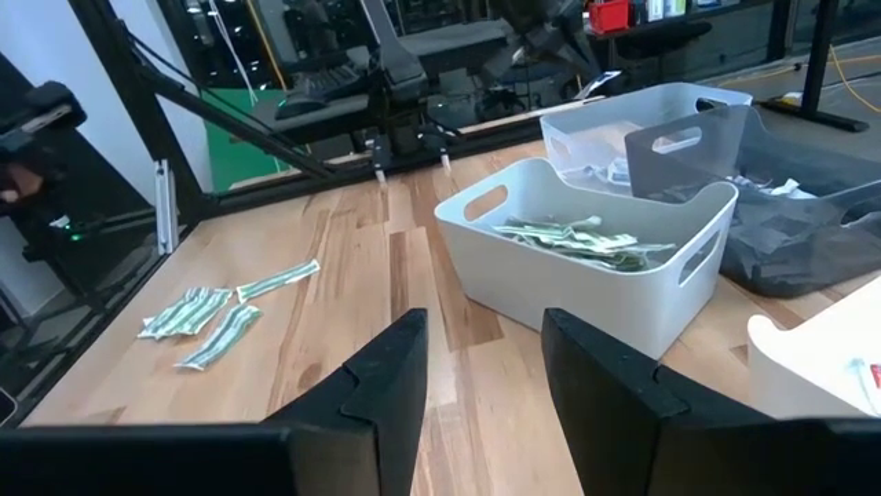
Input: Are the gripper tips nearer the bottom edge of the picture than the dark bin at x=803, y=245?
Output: Yes.
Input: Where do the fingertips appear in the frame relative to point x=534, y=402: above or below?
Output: Above.
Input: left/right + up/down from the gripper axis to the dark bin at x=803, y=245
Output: Right: 242 mm, down: 53 mm.
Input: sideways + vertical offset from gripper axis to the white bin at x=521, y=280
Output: Right: 41 mm, down: 78 mm.
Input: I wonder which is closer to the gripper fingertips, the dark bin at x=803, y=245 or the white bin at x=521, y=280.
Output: The white bin.
